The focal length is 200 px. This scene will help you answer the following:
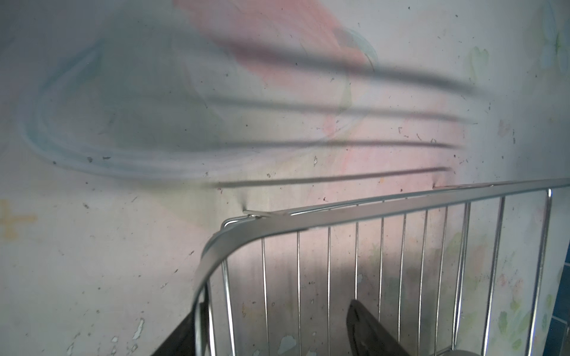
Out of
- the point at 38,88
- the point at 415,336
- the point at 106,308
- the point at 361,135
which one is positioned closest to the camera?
the point at 38,88

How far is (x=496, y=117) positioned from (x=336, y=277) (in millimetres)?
301

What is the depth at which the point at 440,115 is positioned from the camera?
0.23 m

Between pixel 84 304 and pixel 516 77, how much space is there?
0.53 metres

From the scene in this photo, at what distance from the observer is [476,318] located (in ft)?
1.06

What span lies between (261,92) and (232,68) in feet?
0.09

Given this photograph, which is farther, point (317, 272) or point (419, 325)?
point (419, 325)

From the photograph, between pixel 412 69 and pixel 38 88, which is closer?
pixel 38 88

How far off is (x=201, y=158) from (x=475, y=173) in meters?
0.35

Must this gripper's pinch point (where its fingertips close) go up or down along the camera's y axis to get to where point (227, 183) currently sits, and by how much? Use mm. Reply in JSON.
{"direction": "up", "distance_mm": 59}

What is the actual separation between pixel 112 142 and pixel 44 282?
97 mm

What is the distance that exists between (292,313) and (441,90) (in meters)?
0.28

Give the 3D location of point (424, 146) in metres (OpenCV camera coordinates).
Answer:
(0.172, -0.052, 0.233)

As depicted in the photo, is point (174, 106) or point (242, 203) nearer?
point (174, 106)

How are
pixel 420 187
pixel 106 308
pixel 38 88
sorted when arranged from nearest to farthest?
pixel 38 88
pixel 106 308
pixel 420 187

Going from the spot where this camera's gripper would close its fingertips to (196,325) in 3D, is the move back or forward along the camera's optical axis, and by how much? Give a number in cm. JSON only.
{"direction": "back", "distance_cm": 1.8}

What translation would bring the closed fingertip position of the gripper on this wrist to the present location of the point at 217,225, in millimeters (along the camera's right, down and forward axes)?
(-49, -27, 71)

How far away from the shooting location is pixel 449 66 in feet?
0.75

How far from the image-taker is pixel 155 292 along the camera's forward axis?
0.511 feet

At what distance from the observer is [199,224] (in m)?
0.16

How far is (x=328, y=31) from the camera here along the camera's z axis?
0.577 ft

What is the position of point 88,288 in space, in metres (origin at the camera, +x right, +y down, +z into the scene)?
(-0.133, 0.062, 0.141)

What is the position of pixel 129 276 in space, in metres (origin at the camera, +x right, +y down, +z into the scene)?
(-0.110, 0.057, 0.148)

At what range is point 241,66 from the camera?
155 millimetres

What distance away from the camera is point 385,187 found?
222 millimetres

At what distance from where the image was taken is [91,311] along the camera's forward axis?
5.64 inches

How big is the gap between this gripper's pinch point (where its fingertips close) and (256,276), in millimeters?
93
